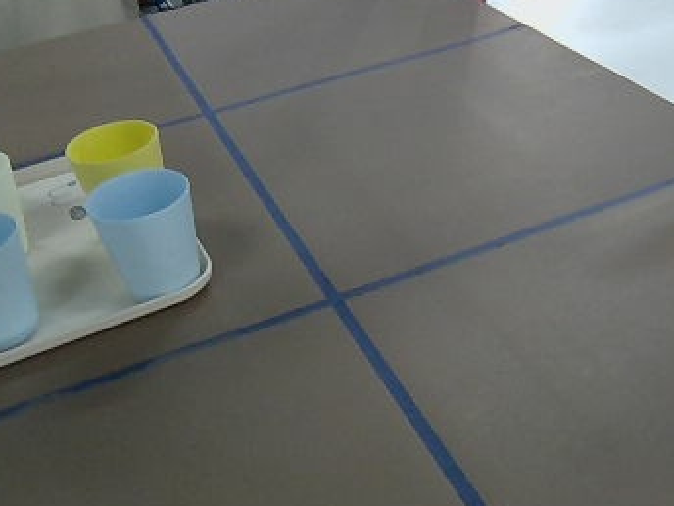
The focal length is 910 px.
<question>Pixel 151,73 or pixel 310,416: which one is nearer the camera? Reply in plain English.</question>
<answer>Looks like pixel 310,416.</answer>
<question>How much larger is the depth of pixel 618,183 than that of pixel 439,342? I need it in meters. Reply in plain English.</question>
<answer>My estimate is 0.14 meters.</answer>
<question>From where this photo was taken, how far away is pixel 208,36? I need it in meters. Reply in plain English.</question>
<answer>It's about 1.22 meters away.</answer>
